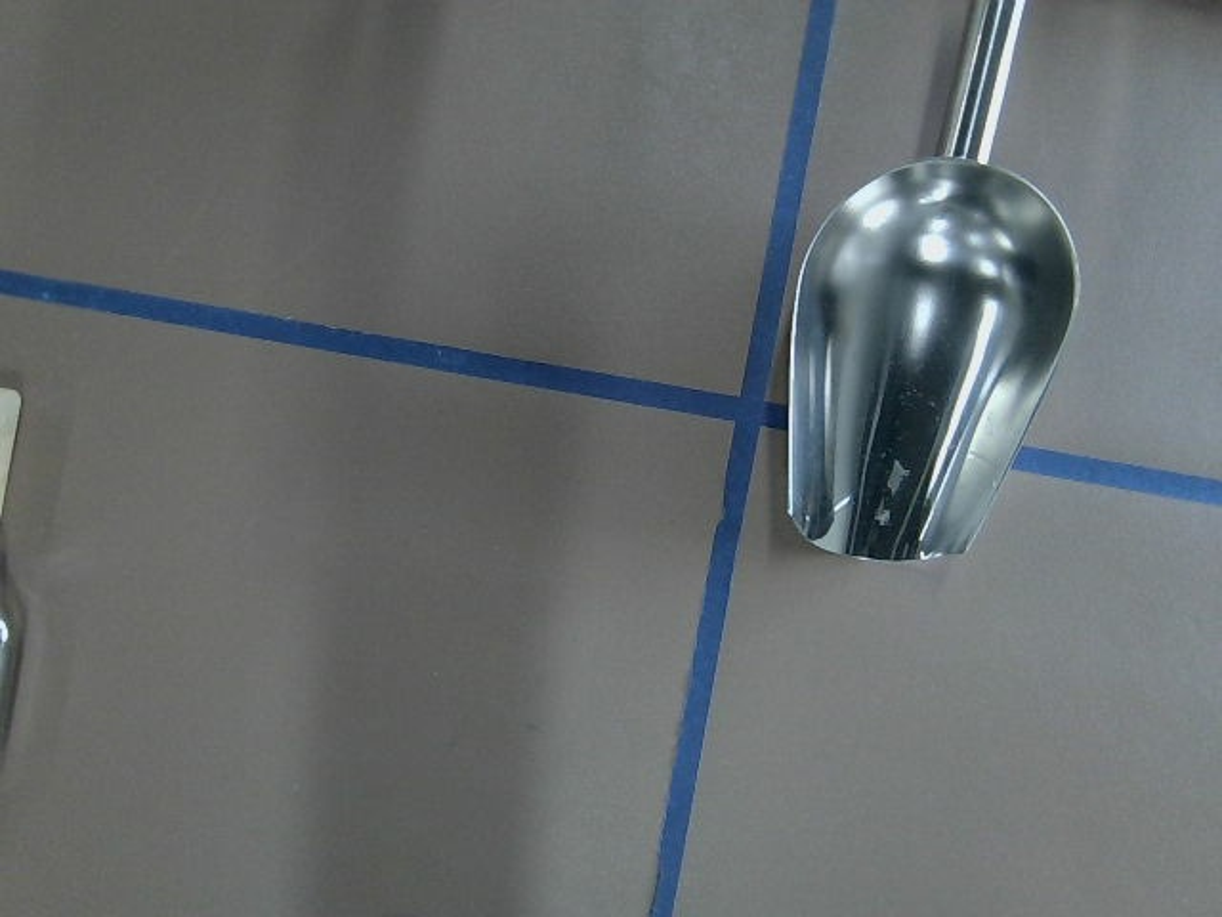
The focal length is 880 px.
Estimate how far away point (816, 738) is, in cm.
34.8
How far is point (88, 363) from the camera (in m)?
0.355
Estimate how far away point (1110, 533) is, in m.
0.347
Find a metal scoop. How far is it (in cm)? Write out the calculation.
Position in the image: (934, 362)
Opposite edges: (816, 234), (1066, 329)
Size in the image = √((1066 - 816)² + (329 - 234)²) = 267 px
Physical size ≈ 9.5 cm
Distance = focal length · physical size / size in the image = 880 · 9.5 / 267 = 31.3 cm
